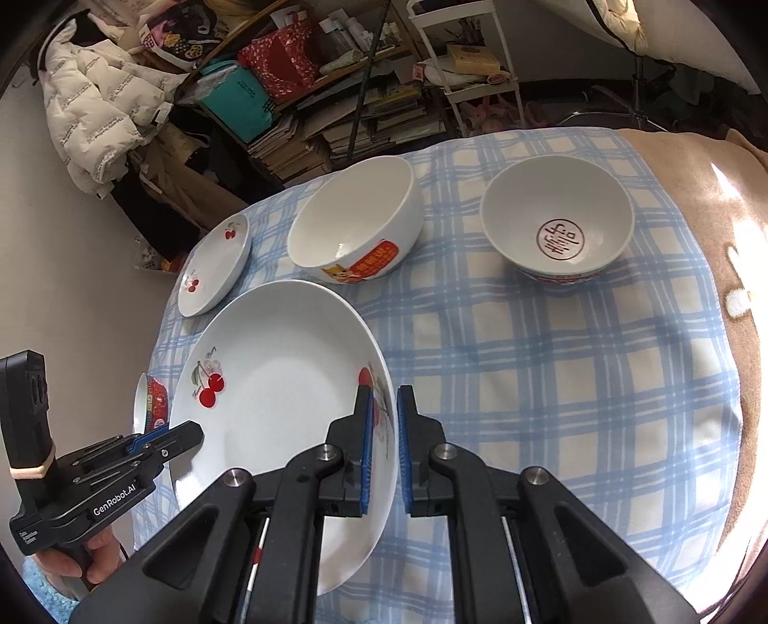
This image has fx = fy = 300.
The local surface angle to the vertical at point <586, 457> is 90 deg.
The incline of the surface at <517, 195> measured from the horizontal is 52 deg.
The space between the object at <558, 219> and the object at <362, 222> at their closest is 4.8 cm.
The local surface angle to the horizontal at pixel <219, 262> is 4 deg.
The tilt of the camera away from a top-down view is 36 deg.
